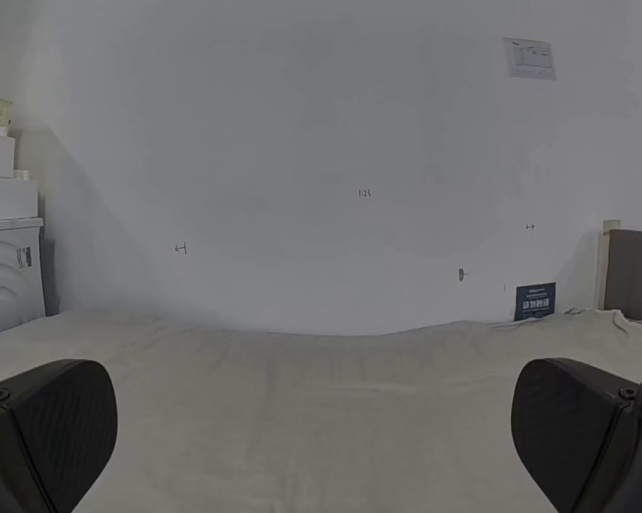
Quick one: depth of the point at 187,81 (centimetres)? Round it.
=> Roughly 111 cm.
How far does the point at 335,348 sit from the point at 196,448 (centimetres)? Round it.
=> They're about 56 cm apart.
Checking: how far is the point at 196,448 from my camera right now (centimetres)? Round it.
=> It's about 54 cm away.
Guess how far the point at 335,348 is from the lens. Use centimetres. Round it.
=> About 104 cm from the camera.
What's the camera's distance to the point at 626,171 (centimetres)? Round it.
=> That's 109 cm.
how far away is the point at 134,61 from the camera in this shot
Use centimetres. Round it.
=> It's roughly 111 cm from the lens.
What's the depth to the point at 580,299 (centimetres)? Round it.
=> 118 cm, roughly.
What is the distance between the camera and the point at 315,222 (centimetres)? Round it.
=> 117 cm, roughly.
